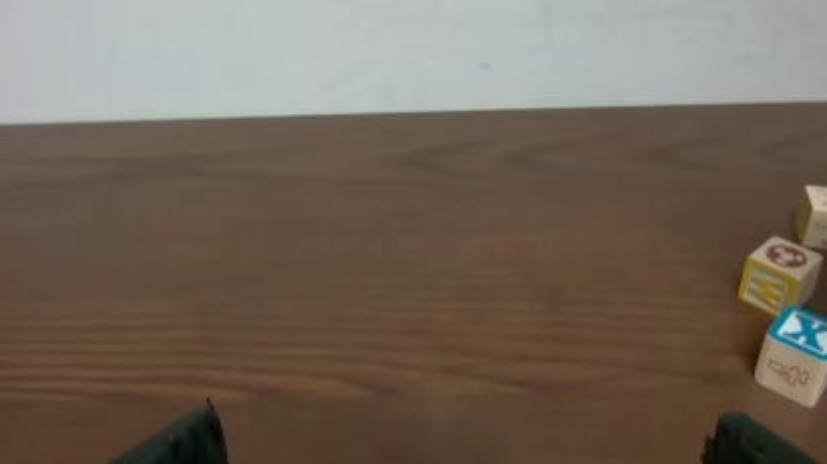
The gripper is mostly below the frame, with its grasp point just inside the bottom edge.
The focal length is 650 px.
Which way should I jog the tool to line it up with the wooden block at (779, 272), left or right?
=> right
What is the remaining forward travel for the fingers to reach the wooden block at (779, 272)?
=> ~23 centimetres
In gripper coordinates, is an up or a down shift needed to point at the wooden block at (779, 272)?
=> down
